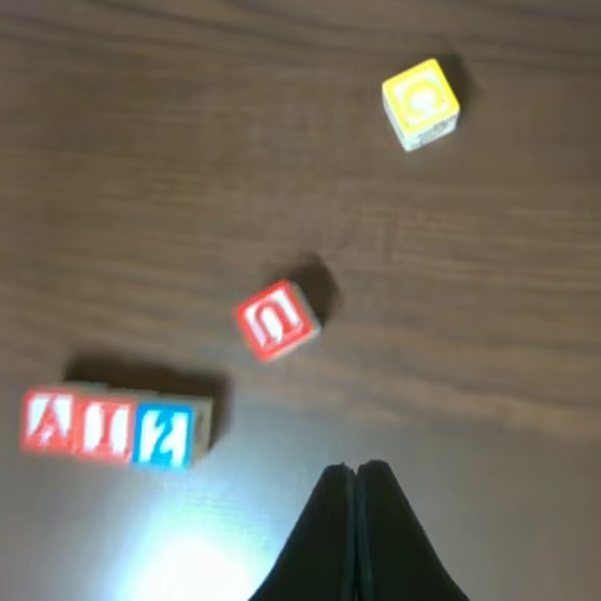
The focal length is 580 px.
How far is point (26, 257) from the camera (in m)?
0.33
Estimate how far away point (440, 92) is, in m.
0.28
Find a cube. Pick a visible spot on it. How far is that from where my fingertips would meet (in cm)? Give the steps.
Where the fingertips would meet: at (346, 509), depth ≈ 9.5 cm
Cube: at (422, 108), depth ≈ 28.5 cm
Forward = object depth − fingertip depth = 28.5 − 9.5 = 19.0 cm
Right of the fingertips ≈ 3.7 cm
Down from the fingertips ≈ -12.6 cm
Total distance = √(forward² + right² + down²) = √(19.0² + 3.7² + (-12.6)²) = 23.1 cm
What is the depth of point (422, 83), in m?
0.28
